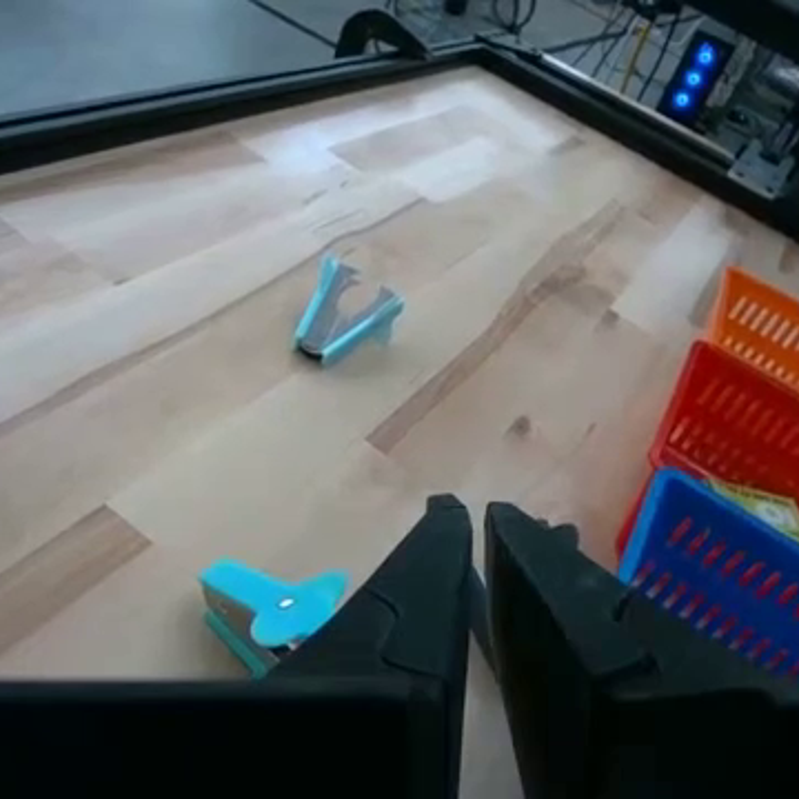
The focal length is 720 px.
Does reaching the teal staple remover located at 269,611 with the camera take a longer move than reaching the grey-blue remover located at 342,322? Answer in JSON.
=> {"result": "no"}
Using top-left origin pixel coordinates, which of the teal staple remover located at 269,611 or the grey-blue remover located at 342,322 has the minimum vertical coordinate? Answer in JSON.
=> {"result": "the grey-blue remover"}
If a photographer sorted just the grey-blue remover located at 342,322 and the teal staple remover located at 269,611 into near and far layers, would the teal staple remover located at 269,611 go in the background or the foreground? Answer in JSON.
=> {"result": "the foreground"}
Bucketing x into two bins where bin 0 is the right half, which does the teal staple remover located at 269,611 fall in, column 0 or column 1? Answer in JSON.
=> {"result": "column 1"}
